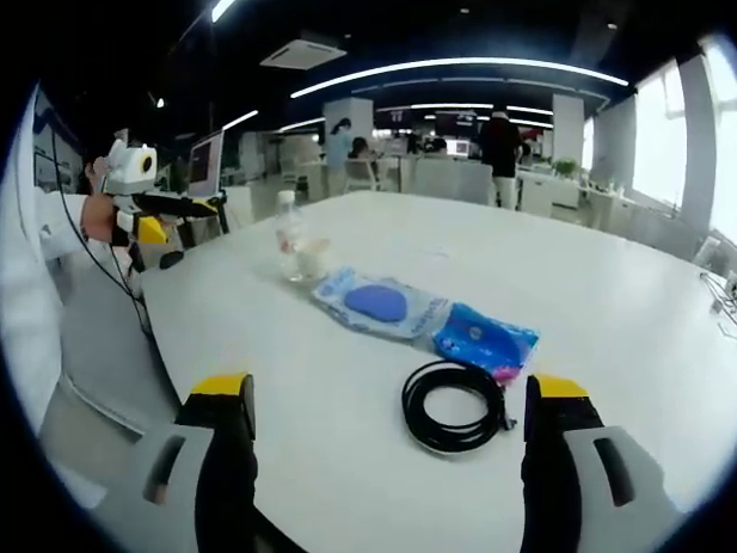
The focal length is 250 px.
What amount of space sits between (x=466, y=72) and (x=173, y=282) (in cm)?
563.4

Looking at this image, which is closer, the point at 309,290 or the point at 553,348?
the point at 553,348

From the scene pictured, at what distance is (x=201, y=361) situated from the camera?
0.30 metres

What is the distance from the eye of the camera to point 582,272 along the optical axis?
1.478 feet

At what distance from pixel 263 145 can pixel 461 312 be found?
19.909 ft

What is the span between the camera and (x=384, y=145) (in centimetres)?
352.8

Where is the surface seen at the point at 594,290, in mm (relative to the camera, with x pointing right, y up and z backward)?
(484, -39, -383)

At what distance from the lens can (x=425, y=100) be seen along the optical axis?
4549 mm

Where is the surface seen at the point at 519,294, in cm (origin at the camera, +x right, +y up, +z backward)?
(28.0, -3.7, -41.3)

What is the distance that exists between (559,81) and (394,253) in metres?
5.53

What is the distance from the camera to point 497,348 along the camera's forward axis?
0.29 meters

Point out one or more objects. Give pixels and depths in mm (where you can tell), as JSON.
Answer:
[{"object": "cable", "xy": [455, 404]}, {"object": "packet", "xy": [400, 308], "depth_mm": 388}, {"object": "cup", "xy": [306, 262], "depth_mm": 434}]

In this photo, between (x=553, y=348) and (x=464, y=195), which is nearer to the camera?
(x=553, y=348)

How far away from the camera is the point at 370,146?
3111 mm

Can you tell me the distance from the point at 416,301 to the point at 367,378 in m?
0.16

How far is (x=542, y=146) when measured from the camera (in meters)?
4.11

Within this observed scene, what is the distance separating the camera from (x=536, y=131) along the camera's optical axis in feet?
13.28

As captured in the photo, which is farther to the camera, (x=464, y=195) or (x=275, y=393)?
(x=464, y=195)
